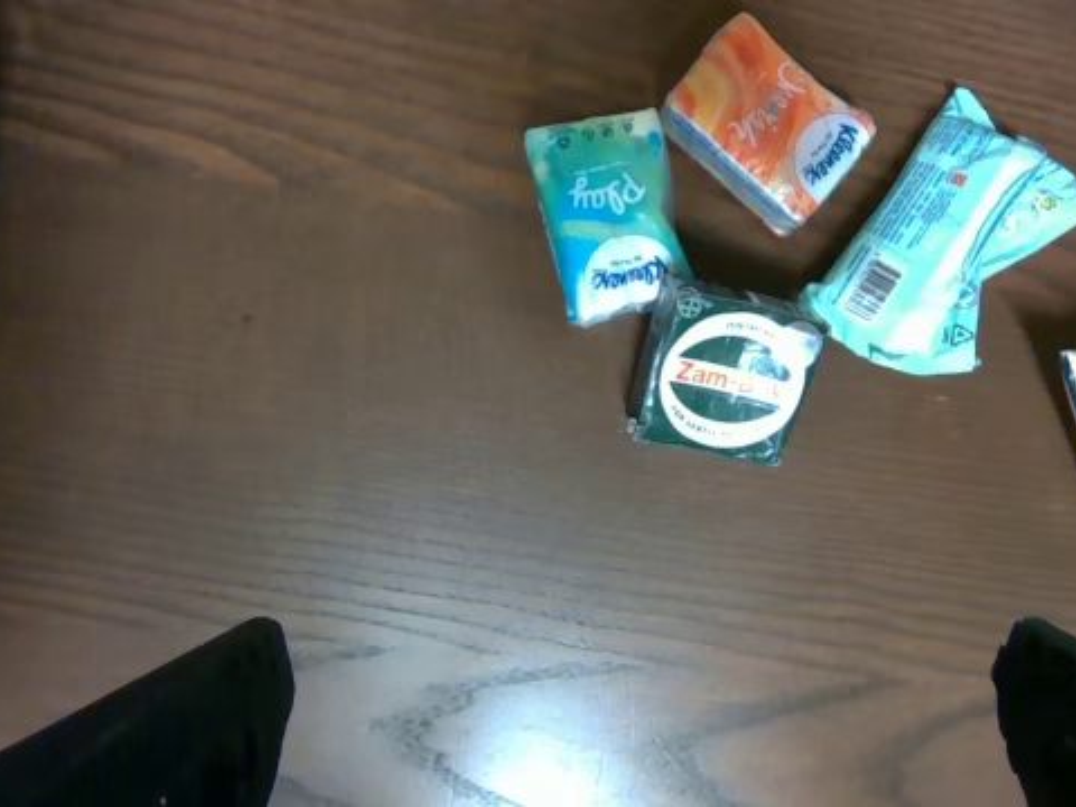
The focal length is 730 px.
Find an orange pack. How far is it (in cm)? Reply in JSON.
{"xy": [776, 135], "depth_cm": 28.3}
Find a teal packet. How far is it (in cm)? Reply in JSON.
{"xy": [985, 200], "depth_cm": 28.9}
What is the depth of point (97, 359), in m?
0.282
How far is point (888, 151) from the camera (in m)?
0.324
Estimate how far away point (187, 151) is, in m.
0.286
